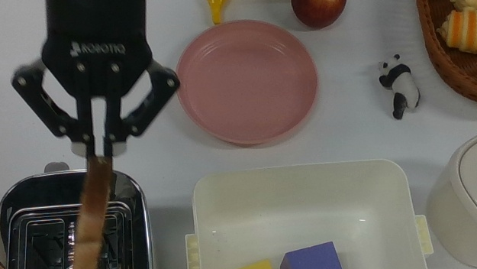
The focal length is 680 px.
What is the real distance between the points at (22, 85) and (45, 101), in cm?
2.0
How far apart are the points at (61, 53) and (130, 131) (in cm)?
8.1
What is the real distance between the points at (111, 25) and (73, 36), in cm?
2.9
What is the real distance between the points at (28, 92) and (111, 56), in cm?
6.8
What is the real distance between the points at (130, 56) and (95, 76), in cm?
3.2
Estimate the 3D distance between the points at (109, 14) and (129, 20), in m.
0.016
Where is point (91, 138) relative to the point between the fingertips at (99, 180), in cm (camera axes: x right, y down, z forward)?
-0.1, -3.4, -2.7
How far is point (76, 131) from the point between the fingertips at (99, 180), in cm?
5.0
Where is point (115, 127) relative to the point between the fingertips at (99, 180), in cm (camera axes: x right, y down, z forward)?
1.8, -4.3, -2.7
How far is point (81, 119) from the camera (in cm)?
53.4
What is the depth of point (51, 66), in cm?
51.6
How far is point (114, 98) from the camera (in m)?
0.528
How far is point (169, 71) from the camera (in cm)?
54.4
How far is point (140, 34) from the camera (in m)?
0.521
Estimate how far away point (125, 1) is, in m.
0.489
